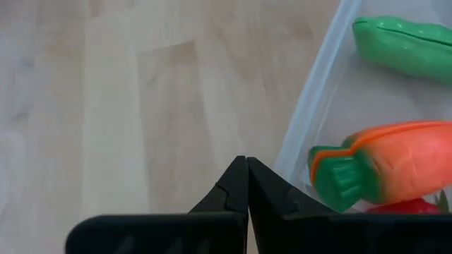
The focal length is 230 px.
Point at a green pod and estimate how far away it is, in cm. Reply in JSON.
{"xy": [406, 42], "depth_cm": 13.2}
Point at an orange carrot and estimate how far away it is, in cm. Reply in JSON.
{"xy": [395, 166], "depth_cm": 11.0}
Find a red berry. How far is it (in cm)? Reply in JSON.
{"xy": [402, 207], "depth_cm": 11.6}
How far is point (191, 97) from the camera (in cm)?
16.7
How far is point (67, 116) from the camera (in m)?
0.17
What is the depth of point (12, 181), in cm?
16.3
